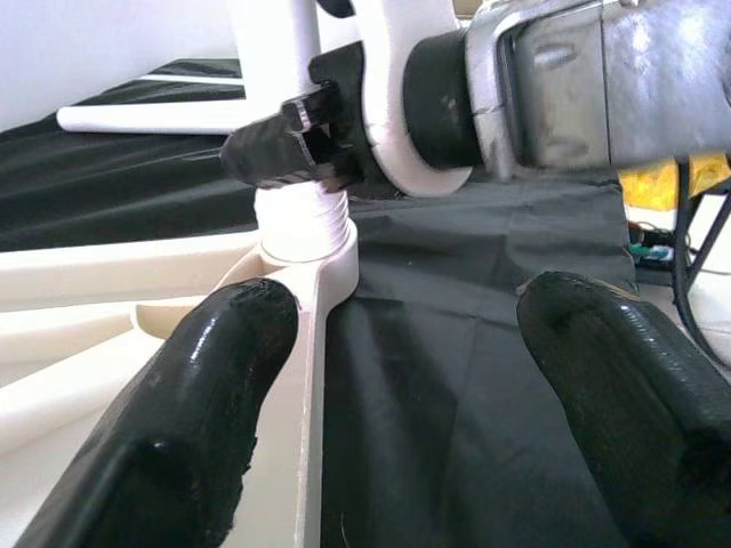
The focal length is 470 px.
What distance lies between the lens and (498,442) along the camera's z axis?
0.677 feet

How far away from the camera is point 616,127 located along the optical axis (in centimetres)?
11.4

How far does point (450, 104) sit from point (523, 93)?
23mm

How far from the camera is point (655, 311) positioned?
71mm

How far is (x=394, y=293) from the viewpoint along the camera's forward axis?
0.292 meters

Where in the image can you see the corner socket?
[299,234]

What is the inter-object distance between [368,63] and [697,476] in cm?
13.7

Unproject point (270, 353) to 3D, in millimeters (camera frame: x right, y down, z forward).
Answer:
(-18, 15, 84)

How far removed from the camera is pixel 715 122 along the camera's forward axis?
0.349 feet

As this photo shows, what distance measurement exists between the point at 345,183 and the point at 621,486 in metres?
0.135

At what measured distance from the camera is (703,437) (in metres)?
0.055

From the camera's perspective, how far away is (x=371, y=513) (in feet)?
0.609

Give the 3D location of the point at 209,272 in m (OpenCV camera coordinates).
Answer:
(-0.099, 0.000, 0.283)

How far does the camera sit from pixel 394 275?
30.7 cm

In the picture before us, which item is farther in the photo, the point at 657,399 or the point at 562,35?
the point at 562,35

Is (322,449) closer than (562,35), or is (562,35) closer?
(562,35)

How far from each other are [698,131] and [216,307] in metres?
0.113

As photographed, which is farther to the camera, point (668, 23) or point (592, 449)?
point (668, 23)
